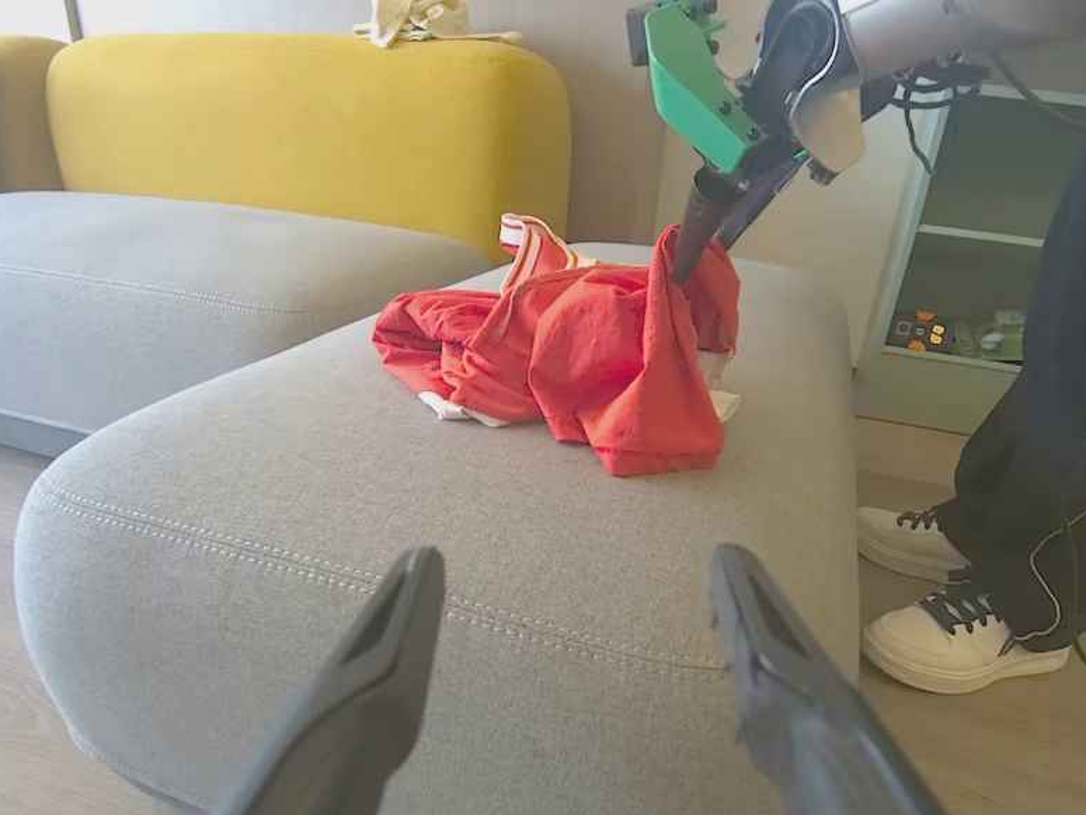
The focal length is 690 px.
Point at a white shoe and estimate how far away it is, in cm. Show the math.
Pixel: (940, 647)
Edges: (950, 587), (976, 689)
Size in the image = √((976 − 950)² + (689 − 587)²) = 105 px
Real size ≈ 12.6 cm
Depth = focal length × real size ÷ size in the image = 690 × 12.6 ÷ 105 = 82.8 cm
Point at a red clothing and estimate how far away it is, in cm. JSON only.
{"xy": [578, 348], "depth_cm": 45.2}
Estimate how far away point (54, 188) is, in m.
1.51
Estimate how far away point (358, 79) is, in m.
1.23
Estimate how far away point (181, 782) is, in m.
0.48
